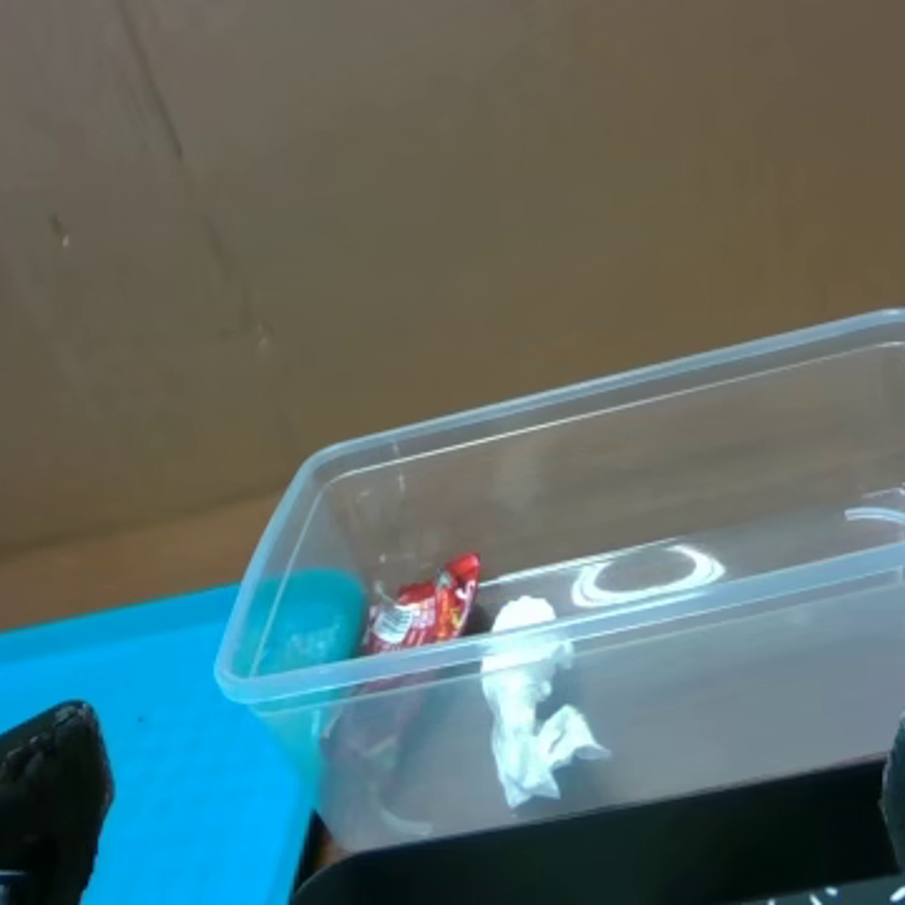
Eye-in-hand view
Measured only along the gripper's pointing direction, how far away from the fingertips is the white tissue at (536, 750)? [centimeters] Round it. 15cm ahead.
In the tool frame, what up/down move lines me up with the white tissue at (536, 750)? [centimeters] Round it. Shift 15cm down.
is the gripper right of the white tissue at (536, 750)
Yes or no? no
